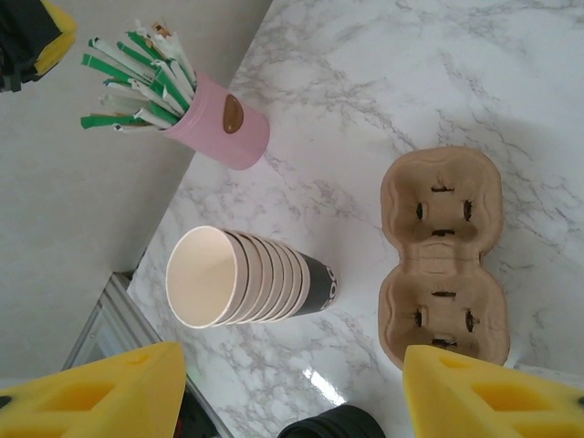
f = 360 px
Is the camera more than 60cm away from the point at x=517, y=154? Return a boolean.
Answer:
false
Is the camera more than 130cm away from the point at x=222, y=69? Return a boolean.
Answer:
false
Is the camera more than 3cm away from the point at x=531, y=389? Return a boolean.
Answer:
true
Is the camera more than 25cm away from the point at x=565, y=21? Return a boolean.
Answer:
true
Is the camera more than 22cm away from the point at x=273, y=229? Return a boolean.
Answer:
true
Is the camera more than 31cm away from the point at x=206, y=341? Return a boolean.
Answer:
true
